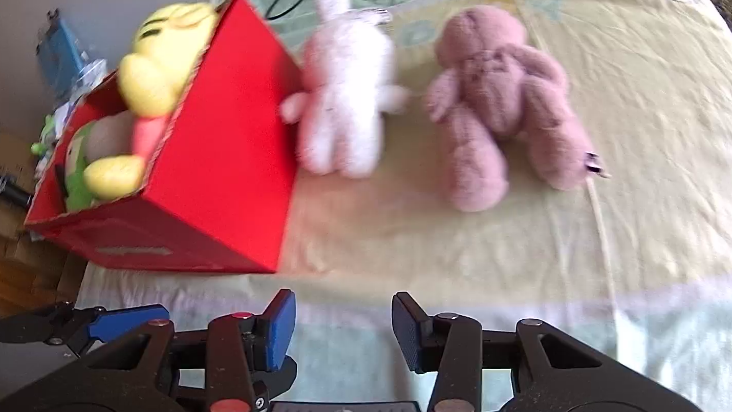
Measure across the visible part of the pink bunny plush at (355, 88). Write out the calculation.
True size ≈ 8.1 cm
Endpoints: (303, 71), (403, 104)
Size in the image = √((403 − 303)² + (104 − 71)²) = 105 px
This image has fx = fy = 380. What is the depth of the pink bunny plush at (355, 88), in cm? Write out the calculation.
Distance from the camera = focal length × true size ÷ size in the image = 380 × 8.1 ÷ 105 = 29.3 cm
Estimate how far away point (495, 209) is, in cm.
22.8
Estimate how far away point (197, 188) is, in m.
0.225
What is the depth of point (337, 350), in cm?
23.5
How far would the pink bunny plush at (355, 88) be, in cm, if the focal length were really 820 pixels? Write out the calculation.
Distance from the camera = focal length × true size ÷ size in the image = 820 × 8.1 ÷ 105 = 63.3 cm
